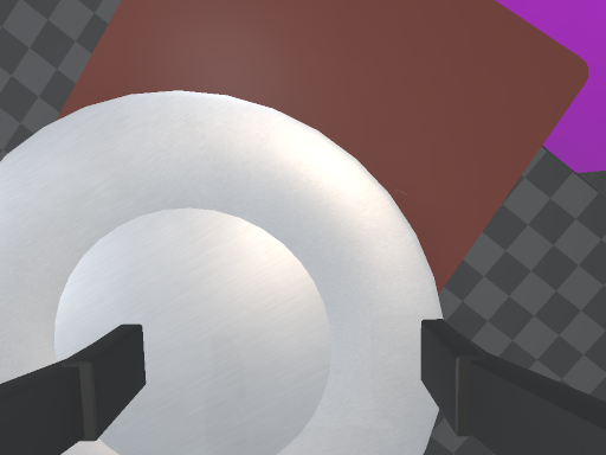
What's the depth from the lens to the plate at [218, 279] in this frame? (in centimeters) 17.9
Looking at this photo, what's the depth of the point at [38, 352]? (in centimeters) 18.3
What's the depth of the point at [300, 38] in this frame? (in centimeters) 17.1
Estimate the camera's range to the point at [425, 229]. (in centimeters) 17.8
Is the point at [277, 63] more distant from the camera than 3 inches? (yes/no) Yes
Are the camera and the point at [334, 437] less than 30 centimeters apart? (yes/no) Yes
